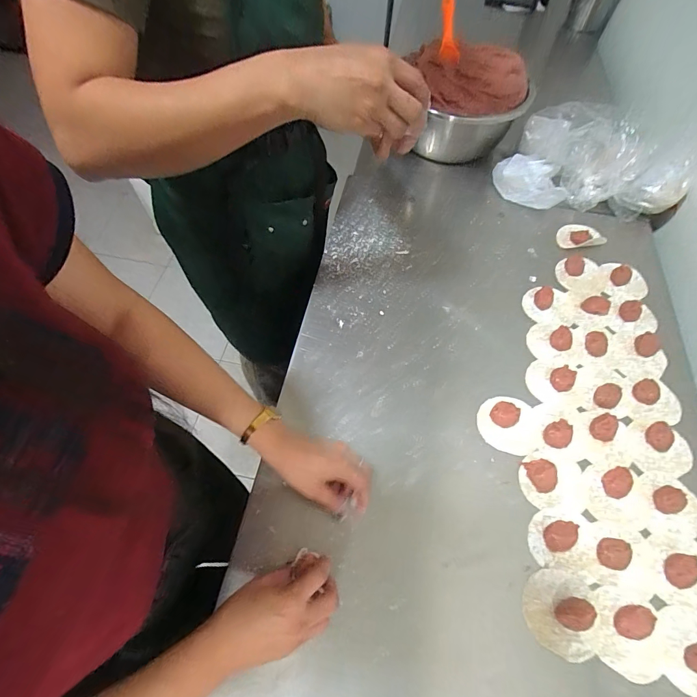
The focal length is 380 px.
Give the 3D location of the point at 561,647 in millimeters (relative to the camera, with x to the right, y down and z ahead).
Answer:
(228, 320, 402)

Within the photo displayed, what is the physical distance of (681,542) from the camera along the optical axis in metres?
0.454

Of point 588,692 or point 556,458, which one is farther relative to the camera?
point 556,458

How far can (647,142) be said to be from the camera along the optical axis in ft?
2.080

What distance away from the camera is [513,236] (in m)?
0.705

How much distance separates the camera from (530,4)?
3.398 ft

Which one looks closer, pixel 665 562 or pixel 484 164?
pixel 665 562

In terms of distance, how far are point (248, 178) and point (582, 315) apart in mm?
569

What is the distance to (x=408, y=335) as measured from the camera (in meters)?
0.596

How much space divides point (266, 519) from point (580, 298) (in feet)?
1.954

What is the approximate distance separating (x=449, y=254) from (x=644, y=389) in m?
0.361

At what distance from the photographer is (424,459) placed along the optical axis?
500 millimetres

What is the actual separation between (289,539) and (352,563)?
79mm

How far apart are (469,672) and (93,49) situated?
2.313 feet

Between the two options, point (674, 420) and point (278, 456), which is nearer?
point (278, 456)

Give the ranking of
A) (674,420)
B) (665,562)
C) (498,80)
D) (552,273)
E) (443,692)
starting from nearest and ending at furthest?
(443,692), (665,562), (674,420), (552,273), (498,80)

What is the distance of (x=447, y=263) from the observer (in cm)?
66.7

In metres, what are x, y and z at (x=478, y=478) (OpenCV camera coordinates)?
(0.170, 0.170, 0.491)

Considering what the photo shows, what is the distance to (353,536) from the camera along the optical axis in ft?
1.478

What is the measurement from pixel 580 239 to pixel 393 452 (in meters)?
0.515

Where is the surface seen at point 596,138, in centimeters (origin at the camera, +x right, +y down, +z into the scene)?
(43.7, -37.0, 66.1)

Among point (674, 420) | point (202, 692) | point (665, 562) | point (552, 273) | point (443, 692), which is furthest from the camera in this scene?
point (552, 273)

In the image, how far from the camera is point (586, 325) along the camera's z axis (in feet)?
1.976
